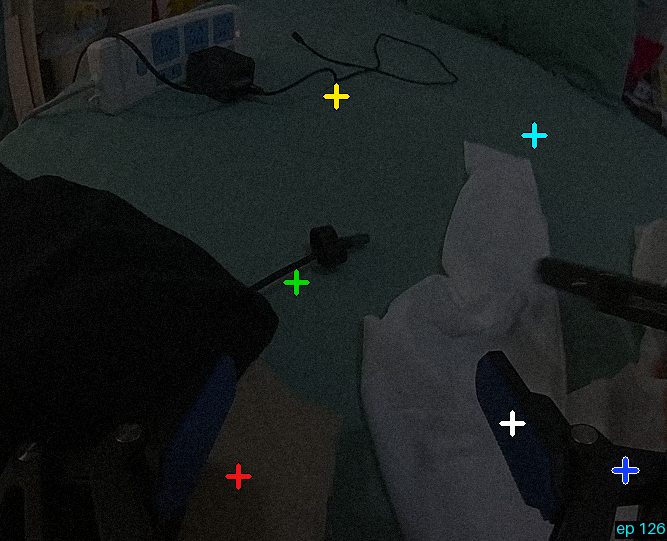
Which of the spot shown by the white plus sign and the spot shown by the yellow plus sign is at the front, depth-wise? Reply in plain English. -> Going with the spot shown by the white plus sign.
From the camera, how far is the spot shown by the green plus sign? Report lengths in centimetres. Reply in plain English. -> Roughly 23.2 centimetres.
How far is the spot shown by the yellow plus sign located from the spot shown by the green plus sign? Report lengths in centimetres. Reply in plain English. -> 25.6 centimetres
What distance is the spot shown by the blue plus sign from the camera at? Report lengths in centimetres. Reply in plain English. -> Depth: 5.7 centimetres.
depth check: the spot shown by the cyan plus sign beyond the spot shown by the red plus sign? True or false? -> true
